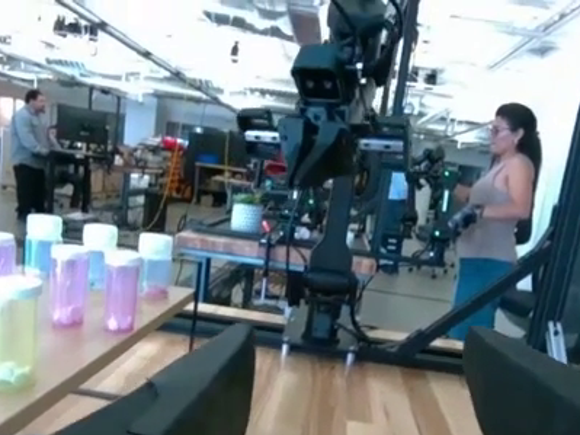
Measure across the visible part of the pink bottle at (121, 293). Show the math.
Physical size ~ 6.2 cm
Edges: (121, 331), (123, 251)
Size in the image = sqrt((123 - 121)**2 + (331 - 251)**2) = 80 px
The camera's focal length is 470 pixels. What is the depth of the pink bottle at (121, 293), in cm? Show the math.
Distance = focal length * physical size / size in the image = 470 * 6.2 / 80 = 36.4 cm
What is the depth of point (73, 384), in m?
0.29
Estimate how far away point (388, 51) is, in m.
0.47
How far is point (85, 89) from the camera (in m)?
4.47
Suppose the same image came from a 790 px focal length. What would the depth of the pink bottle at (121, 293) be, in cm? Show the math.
Distance = focal length * physical size / size in the image = 790 * 6.2 / 80 = 61.2 cm
